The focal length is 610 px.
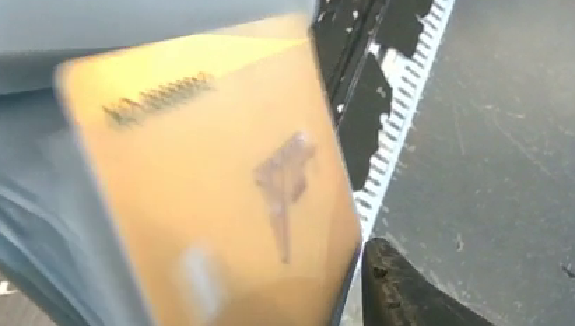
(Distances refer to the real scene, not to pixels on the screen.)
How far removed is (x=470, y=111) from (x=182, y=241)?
538 millimetres

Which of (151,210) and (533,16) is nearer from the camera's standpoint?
(151,210)

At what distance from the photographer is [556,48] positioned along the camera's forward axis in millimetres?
647

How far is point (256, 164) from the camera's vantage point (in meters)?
0.096

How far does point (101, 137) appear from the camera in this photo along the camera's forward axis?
0.065 metres

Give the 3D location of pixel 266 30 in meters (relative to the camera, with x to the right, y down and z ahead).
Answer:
(-0.004, -0.024, 0.110)

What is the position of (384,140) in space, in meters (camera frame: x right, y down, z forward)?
(0.084, -0.019, 0.523)

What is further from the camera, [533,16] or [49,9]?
[533,16]

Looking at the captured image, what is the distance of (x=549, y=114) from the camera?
62.9 centimetres

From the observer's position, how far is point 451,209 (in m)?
0.551

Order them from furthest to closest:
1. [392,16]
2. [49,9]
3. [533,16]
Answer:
[533,16], [392,16], [49,9]

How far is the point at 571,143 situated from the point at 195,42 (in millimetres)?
642

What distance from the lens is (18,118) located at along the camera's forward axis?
0.063 meters

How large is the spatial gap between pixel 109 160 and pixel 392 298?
5.5 centimetres

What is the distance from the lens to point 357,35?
52.2 centimetres

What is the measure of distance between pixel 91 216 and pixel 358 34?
0.481 m

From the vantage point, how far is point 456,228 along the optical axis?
0.552 m

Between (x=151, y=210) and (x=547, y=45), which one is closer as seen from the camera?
(x=151, y=210)

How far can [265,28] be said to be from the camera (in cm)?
10.9

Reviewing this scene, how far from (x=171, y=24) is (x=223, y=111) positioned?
0.015 m

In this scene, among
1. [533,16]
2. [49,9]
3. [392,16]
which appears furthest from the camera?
[533,16]

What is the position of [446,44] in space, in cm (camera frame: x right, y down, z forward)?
(15.2, -11.3, 57.0)

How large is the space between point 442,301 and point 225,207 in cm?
3.9
